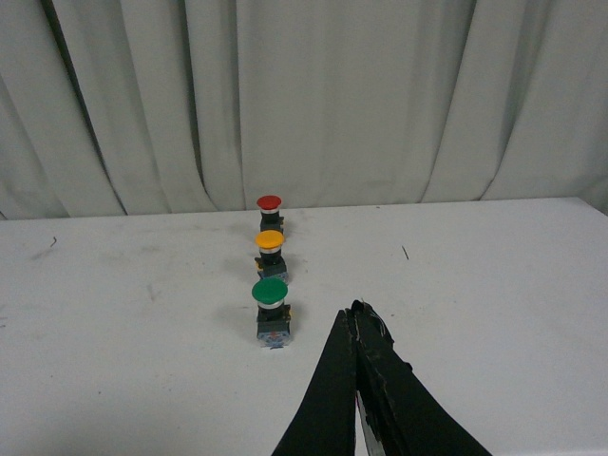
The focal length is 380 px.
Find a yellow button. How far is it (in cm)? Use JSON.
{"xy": [269, 239], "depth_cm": 48.8}
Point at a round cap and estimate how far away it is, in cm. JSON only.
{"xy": [271, 201], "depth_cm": 58.0}
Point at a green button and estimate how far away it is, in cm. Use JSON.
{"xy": [269, 290], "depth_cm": 40.2}
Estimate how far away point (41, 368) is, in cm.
41.5
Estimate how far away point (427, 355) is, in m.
0.419
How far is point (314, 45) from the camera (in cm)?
54.1
